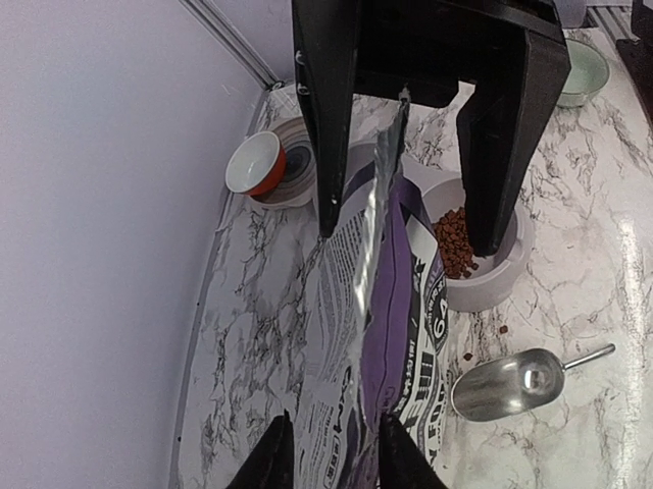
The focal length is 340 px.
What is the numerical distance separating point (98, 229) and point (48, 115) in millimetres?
192

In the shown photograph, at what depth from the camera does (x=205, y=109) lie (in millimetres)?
619

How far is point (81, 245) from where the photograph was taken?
41.2cm

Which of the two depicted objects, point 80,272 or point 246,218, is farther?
point 246,218

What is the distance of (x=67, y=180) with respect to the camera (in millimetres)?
390

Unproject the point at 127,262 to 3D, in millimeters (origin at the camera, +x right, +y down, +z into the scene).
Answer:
(-327, 17, 481)

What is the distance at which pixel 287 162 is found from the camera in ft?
1.91

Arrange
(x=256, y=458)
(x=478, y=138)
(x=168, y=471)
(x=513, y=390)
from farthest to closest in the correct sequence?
(x=168, y=471)
(x=513, y=390)
(x=478, y=138)
(x=256, y=458)

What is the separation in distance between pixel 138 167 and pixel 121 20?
10.93 inches

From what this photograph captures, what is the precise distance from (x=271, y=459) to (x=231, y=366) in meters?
0.47

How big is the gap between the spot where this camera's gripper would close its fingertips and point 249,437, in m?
0.42

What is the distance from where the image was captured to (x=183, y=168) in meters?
0.58

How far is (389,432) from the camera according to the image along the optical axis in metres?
0.08

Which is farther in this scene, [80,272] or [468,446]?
[80,272]

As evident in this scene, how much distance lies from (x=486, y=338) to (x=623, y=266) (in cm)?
18.2

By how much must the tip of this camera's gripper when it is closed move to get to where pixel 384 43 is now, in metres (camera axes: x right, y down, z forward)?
(0.020, -0.137, 0.027)

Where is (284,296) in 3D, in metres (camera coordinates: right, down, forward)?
(-0.071, 0.066, 0.493)

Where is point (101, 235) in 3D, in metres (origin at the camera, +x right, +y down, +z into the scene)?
(-0.351, -0.024, 0.442)

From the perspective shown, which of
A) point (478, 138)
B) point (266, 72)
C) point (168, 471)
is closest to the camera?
point (478, 138)

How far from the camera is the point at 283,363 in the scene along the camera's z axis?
0.45 meters

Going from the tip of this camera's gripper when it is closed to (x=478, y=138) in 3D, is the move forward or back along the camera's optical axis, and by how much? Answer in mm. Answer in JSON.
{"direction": "forward", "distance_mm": 34}

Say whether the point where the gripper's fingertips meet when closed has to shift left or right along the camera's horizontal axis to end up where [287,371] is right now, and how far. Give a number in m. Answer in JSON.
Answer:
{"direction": "left", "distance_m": 0.063}

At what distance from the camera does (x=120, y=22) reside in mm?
429

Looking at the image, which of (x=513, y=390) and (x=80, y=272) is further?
(x=80, y=272)

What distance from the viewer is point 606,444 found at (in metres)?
0.23

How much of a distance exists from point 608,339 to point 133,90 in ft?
2.48

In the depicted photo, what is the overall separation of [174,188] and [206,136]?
13.5cm
